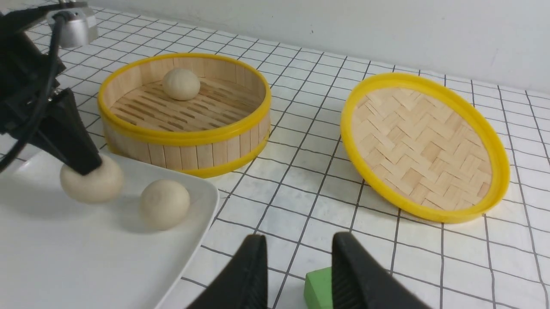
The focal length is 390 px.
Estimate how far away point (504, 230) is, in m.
0.438
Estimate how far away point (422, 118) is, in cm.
52.3
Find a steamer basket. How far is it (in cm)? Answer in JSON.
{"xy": [184, 137], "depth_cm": 44.0}
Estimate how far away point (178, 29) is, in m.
0.839
